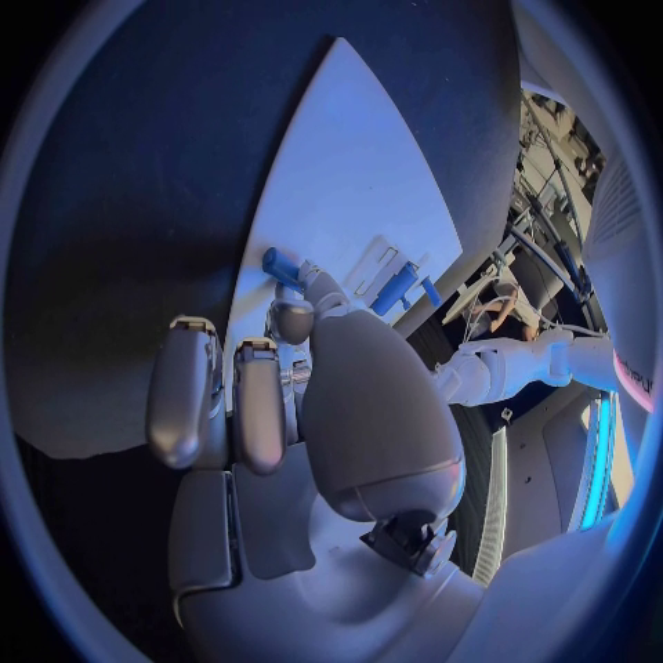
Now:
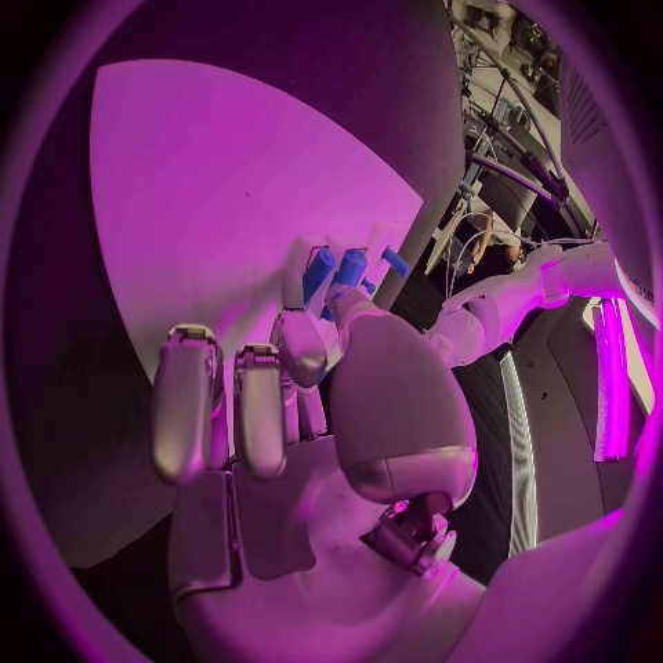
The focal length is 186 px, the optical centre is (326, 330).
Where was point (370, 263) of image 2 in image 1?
[416, 281]
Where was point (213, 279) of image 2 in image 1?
[324, 231]
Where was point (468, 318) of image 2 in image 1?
[479, 364]
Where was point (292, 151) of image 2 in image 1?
[401, 175]
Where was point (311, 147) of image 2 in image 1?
[411, 178]
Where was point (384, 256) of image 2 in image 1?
[423, 283]
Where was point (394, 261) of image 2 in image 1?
[429, 290]
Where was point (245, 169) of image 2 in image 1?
[376, 170]
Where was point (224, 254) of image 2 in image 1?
[339, 218]
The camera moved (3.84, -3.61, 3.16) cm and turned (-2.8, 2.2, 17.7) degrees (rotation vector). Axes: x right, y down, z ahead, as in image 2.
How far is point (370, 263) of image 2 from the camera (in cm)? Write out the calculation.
In image 1: (416, 281)
Lens distortion: too large to triangulate
Depth: about 23.8 cm
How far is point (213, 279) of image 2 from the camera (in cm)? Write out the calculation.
In image 1: (324, 231)
Lens distortion: too large to triangulate
Depth: about 9.0 cm
